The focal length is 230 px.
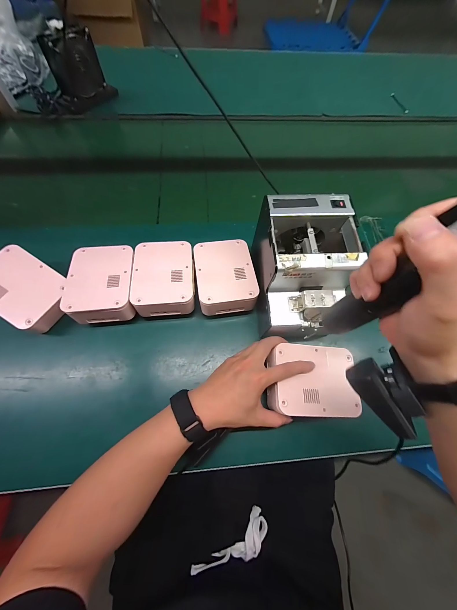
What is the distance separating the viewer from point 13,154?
62.1cm

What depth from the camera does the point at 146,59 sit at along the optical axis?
0.688 m

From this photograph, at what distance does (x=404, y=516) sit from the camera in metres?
0.868

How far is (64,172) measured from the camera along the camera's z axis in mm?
739

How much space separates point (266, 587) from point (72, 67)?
1100 mm

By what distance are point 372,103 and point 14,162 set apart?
1.090 metres

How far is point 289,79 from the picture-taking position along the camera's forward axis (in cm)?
71.1

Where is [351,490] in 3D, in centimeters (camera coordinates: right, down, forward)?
(53.9, 81.2, 100.3)

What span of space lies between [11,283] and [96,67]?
65.6 cm

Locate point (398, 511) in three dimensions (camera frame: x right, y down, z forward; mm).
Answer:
(656, 797, 884)

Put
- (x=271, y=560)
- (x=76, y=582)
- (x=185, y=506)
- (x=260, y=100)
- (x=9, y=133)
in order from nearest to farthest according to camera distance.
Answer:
(x=76, y=582) < (x=271, y=560) < (x=185, y=506) < (x=9, y=133) < (x=260, y=100)

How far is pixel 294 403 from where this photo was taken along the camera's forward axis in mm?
310

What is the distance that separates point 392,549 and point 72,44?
1863mm

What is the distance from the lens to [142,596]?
310 millimetres

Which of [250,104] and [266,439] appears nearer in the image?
[266,439]

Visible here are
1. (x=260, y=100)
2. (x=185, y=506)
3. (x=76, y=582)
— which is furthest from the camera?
(x=260, y=100)

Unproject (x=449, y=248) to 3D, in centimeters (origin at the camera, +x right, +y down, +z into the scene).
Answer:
(12.4, -3.2, 12.9)

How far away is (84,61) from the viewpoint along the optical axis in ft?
1.931

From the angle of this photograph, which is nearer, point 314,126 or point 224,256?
point 224,256

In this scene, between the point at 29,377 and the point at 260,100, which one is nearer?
the point at 29,377

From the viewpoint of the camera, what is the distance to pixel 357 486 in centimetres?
99.6

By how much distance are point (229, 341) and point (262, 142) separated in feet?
2.034

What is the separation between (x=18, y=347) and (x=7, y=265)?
133 millimetres
